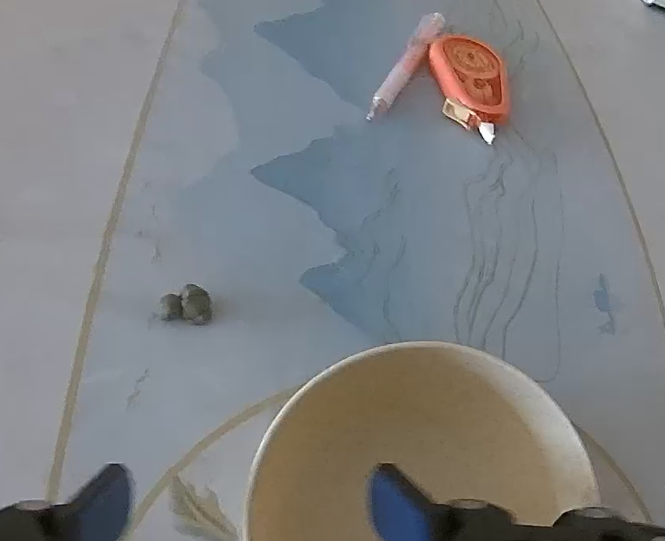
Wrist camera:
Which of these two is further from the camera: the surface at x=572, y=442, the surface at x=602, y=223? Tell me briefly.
The surface at x=602, y=223 is the more distant one.
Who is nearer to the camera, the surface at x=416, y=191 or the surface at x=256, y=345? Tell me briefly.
The surface at x=256, y=345 sits closer.
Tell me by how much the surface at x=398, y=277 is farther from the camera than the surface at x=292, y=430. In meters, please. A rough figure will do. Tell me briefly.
0.11 m farther.
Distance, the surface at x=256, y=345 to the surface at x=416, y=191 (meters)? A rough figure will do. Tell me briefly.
Roughly 0.12 m in a straight line.
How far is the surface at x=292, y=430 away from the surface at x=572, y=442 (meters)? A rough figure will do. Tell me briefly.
Estimated: 0.09 m.
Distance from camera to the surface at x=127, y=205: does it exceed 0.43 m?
No
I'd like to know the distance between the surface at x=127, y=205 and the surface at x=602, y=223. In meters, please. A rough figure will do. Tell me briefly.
The distance is about 0.27 m.
